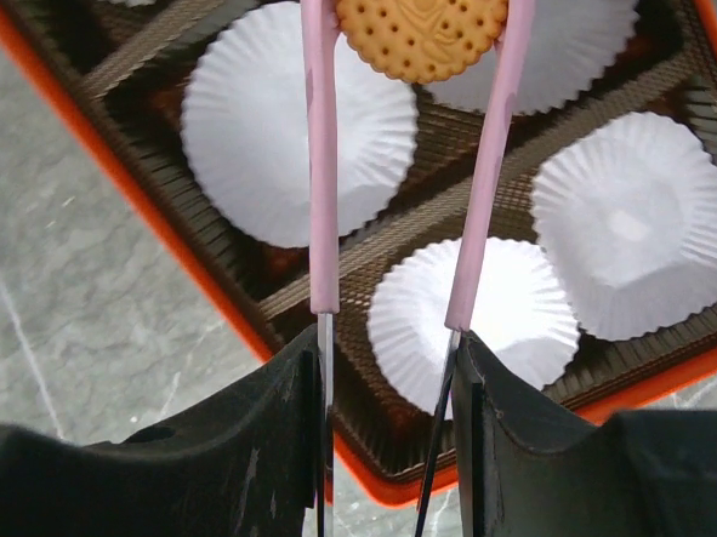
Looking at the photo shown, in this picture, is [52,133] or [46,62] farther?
[52,133]

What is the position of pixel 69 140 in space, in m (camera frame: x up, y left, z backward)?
(0.060, 0.134, -0.261)

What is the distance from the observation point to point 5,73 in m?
0.254

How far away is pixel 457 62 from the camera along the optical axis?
133 millimetres

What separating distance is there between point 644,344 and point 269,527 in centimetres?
18.7

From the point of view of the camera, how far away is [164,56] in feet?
0.654

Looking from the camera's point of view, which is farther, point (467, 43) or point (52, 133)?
point (52, 133)

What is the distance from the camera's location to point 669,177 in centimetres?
21.1

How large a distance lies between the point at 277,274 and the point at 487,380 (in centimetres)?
15.6

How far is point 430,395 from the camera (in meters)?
0.254

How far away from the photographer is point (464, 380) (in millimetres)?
104

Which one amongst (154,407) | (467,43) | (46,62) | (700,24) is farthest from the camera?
(154,407)

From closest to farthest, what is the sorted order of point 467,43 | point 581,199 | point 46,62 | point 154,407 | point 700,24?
point 467,43 → point 700,24 → point 46,62 → point 581,199 → point 154,407

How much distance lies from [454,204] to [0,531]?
0.172 meters

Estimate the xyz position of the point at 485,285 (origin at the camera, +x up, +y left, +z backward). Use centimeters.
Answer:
(-0.8, -6.1, -24.6)

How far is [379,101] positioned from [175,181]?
0.290 ft

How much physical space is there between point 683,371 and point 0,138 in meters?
0.322

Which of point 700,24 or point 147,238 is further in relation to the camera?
point 147,238

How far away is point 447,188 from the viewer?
19.5 cm

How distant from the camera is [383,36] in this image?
13.3 centimetres

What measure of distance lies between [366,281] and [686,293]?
0.141 meters

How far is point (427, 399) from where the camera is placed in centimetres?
25.2

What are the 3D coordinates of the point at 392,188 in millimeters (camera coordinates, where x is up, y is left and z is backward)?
(32, -14, -214)
